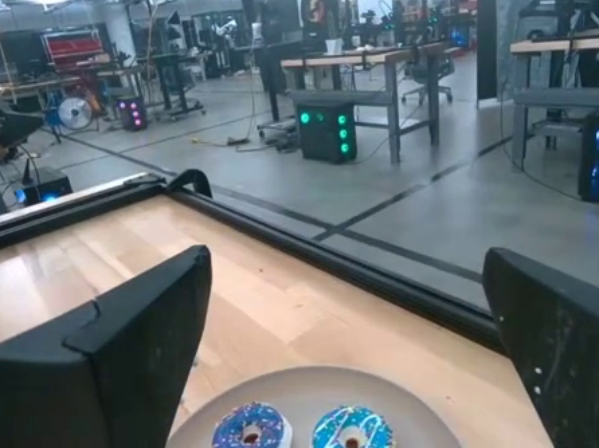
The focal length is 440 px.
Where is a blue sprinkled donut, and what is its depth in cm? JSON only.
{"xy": [254, 427], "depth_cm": 27.1}
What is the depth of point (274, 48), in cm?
413.3
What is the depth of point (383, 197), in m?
2.886
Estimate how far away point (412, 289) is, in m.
0.395
